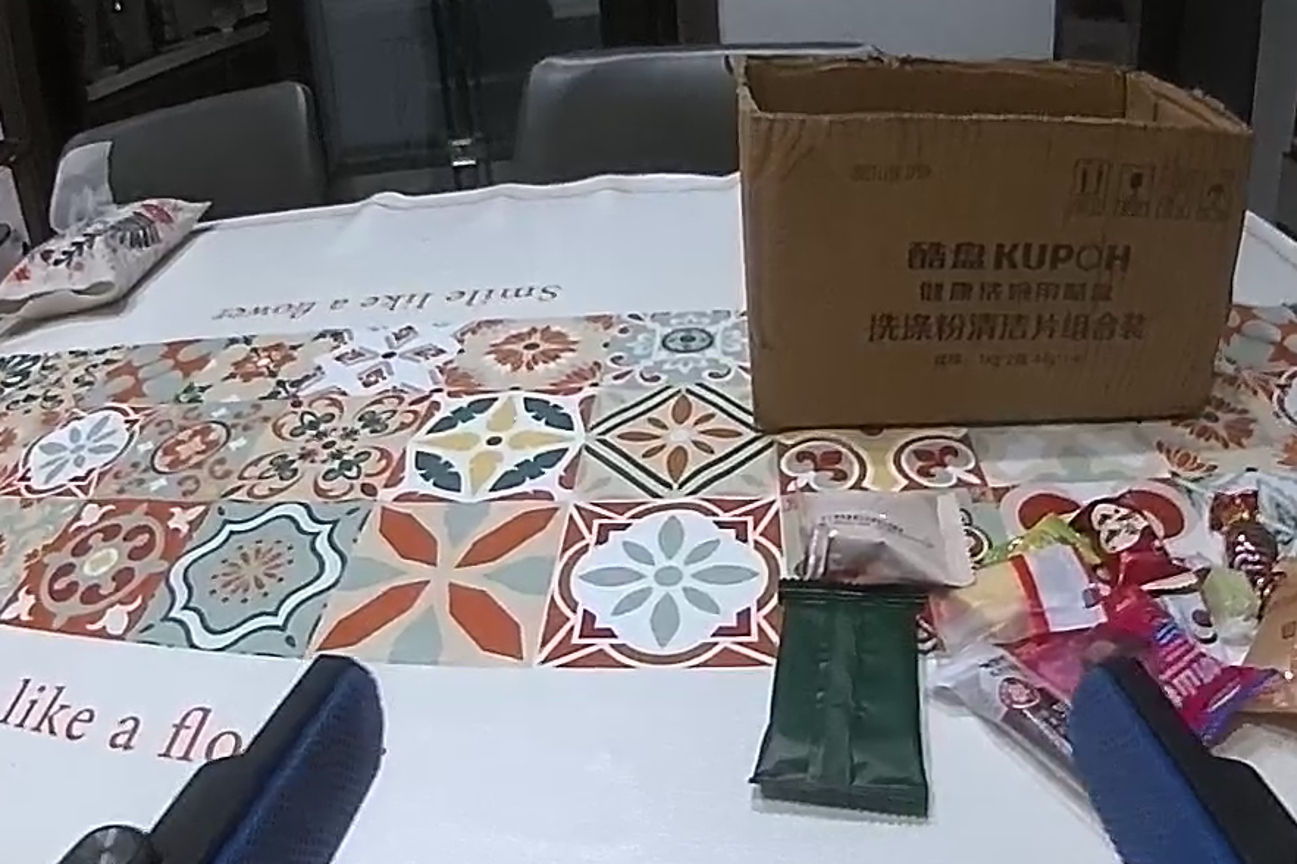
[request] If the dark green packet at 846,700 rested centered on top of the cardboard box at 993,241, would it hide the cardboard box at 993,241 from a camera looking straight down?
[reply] no
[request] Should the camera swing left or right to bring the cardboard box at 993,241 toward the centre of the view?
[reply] right
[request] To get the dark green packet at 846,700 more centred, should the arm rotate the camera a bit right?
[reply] yes
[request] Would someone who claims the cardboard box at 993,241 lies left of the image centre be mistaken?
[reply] yes
